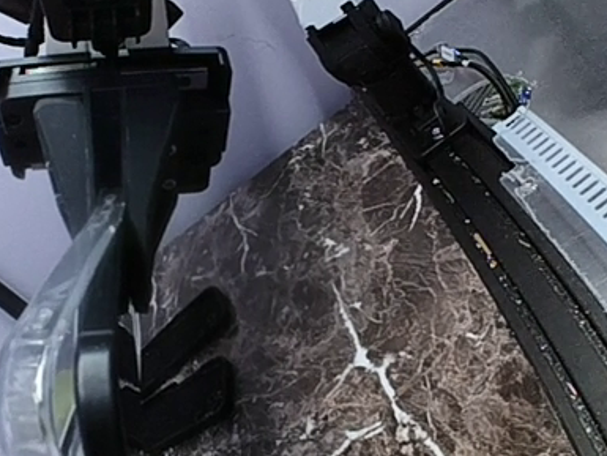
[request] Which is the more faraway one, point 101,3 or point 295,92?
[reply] Point 295,92.
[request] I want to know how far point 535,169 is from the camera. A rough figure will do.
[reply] 42 cm.
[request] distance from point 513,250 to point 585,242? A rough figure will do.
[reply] 6 cm.
